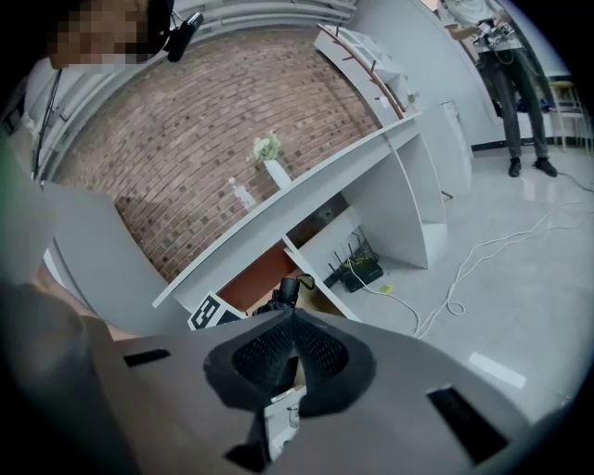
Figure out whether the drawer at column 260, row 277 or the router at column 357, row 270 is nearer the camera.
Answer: Pretty sure it's the drawer.
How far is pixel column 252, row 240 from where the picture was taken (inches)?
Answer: Around 11.8 inches.
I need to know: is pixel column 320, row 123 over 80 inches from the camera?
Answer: Nope.
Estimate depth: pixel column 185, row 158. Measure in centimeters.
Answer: It's about 62.4 centimeters away.
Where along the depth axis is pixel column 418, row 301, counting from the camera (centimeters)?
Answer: Approximately 50.5 centimeters.
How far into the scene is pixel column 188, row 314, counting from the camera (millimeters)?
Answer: Roughly 615 millimeters.
